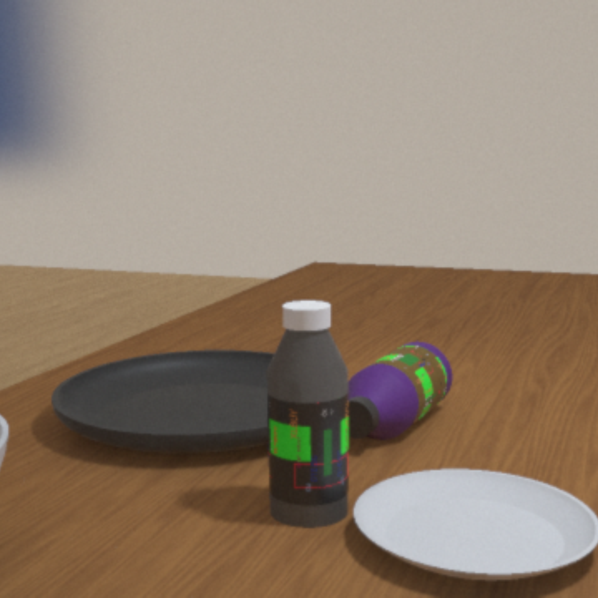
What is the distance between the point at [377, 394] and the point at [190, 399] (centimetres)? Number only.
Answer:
20.8
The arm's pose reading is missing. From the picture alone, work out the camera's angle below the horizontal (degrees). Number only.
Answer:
11
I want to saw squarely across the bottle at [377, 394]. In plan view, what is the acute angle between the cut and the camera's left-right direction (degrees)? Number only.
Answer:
28
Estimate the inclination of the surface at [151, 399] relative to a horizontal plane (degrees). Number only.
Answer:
0
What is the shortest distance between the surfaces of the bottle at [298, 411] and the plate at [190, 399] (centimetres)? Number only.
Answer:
6.3
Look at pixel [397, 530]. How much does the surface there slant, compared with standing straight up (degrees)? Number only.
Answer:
90
